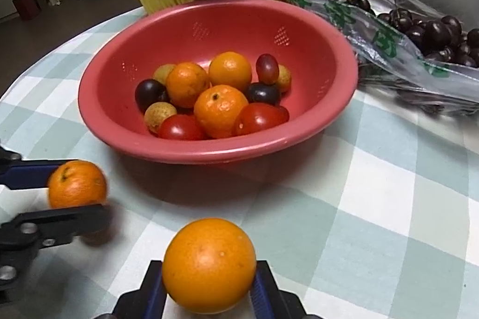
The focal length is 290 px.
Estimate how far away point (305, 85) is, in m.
0.205
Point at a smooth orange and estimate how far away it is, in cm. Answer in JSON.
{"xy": [210, 257], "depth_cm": 10.1}
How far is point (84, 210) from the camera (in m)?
0.141
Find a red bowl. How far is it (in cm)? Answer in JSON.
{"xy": [318, 57], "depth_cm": 18.4}
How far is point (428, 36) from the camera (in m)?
0.185
